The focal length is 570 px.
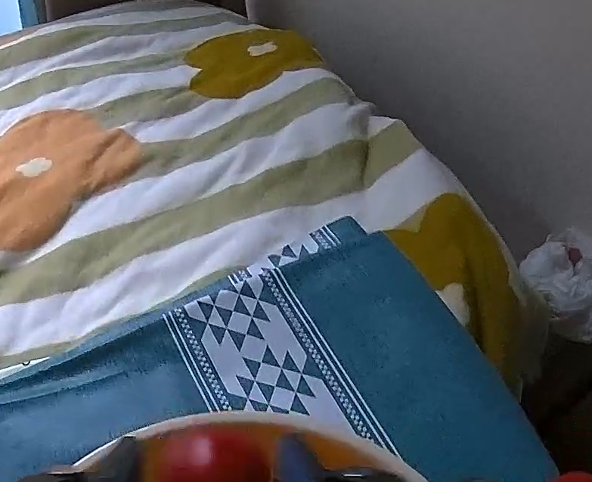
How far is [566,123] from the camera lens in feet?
2.361

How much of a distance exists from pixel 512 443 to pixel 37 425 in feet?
0.786

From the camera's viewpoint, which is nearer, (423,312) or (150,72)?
(423,312)

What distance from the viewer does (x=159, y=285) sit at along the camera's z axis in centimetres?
57.2

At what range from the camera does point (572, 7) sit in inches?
24.91

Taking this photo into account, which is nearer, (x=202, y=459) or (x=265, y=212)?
(x=202, y=459)

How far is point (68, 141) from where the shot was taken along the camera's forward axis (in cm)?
74.7

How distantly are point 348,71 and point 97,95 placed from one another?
0.516 meters

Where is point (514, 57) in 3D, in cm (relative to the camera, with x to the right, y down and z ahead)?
(32.4, -27.4, 75.6)

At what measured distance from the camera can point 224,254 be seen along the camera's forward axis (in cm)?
59.9

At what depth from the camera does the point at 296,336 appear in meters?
0.299

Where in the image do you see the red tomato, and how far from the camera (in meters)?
(215, 475), 0.128 meters

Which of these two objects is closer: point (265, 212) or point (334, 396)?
point (334, 396)

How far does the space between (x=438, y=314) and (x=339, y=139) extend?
443 mm

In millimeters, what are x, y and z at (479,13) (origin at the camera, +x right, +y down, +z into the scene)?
(283, -347, 774)

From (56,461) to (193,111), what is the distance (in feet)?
2.113

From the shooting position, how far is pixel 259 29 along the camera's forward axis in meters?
1.014

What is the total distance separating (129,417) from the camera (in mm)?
263
